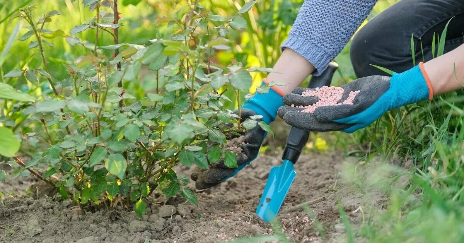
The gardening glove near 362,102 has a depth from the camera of 98.6 centimeters.
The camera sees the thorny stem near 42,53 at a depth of 99.1 centimeters.
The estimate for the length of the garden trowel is 28.3 centimeters.
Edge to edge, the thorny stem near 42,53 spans 0.6 centimeters.
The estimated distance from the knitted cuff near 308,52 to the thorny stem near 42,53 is 42.5 centimeters.
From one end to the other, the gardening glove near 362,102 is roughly 22.0 centimeters.
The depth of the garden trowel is 113.6 centimeters.
